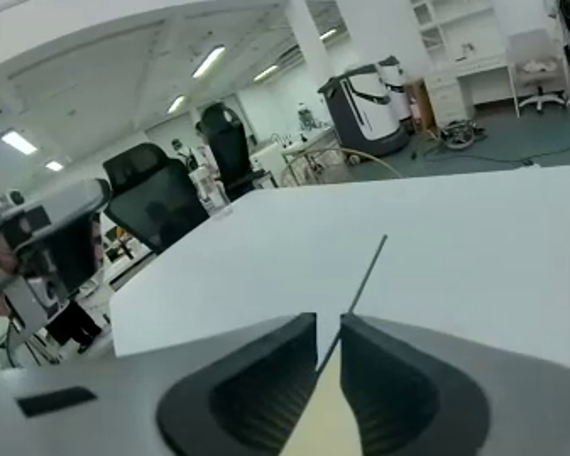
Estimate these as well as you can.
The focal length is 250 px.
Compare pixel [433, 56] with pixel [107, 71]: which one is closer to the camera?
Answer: Pixel [433, 56]
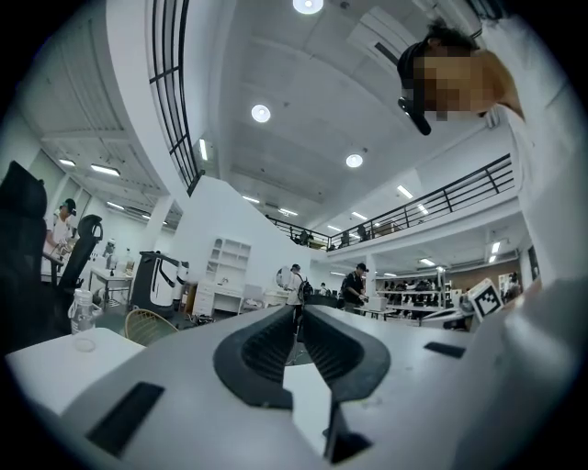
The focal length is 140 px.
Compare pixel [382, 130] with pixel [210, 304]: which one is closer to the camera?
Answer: Pixel [210, 304]
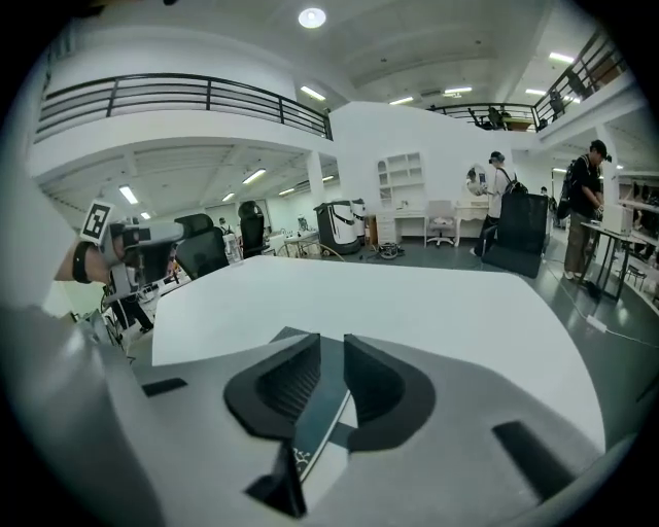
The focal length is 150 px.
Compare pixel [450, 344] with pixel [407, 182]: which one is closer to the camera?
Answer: Pixel [450, 344]
